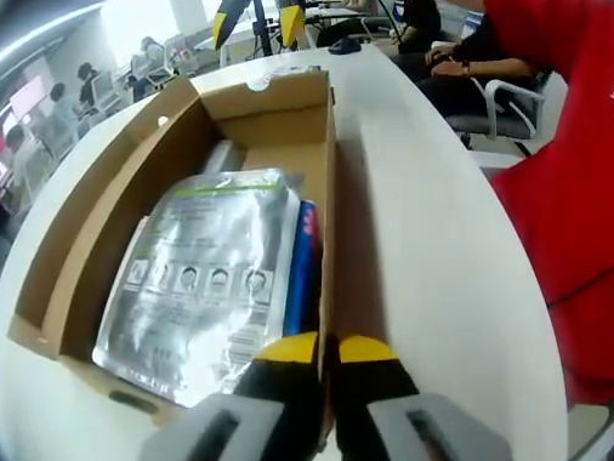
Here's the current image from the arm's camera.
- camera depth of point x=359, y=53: 55.0 centimetres
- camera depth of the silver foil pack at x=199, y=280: 13.5 centimetres
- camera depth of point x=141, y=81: 265.4 centimetres
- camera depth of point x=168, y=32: 285.1 centimetres
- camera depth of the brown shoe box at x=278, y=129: 28.3 centimetres
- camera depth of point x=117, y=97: 255.5 centimetres
